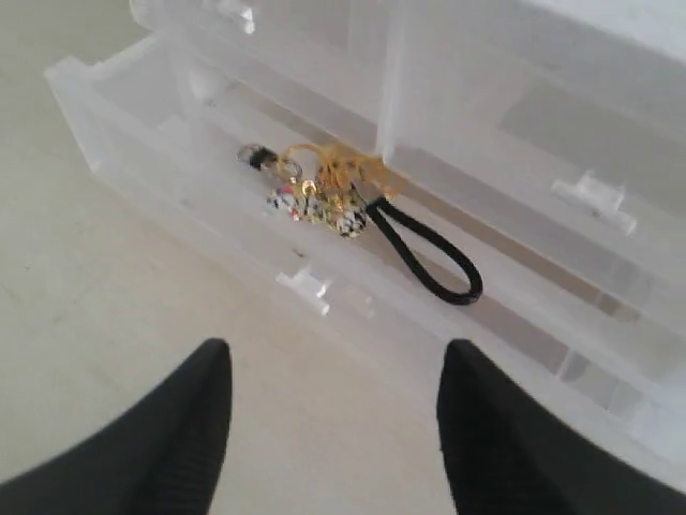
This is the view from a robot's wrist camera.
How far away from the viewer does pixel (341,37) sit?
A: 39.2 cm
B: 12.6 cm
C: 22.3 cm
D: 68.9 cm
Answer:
C
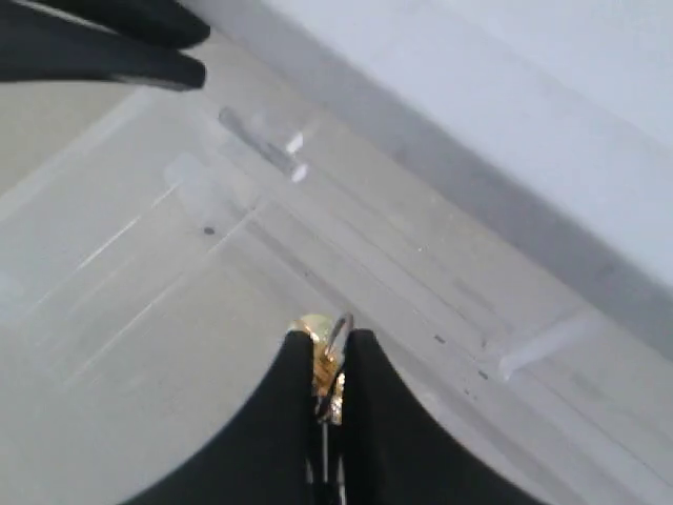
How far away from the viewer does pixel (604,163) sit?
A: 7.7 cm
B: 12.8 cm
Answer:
A
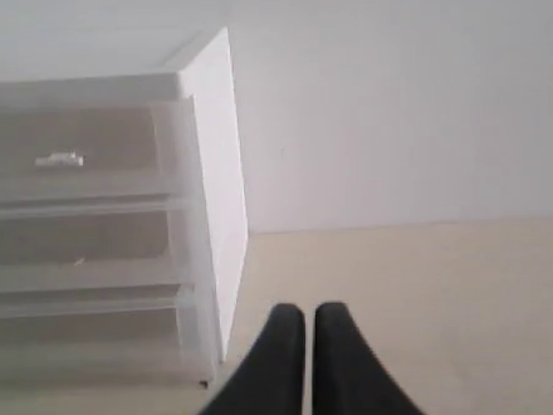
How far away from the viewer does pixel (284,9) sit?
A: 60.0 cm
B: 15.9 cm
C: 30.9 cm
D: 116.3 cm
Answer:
A
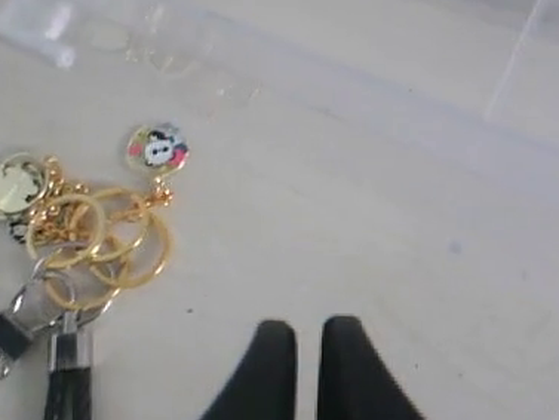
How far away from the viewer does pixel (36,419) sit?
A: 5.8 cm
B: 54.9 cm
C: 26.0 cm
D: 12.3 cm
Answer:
C
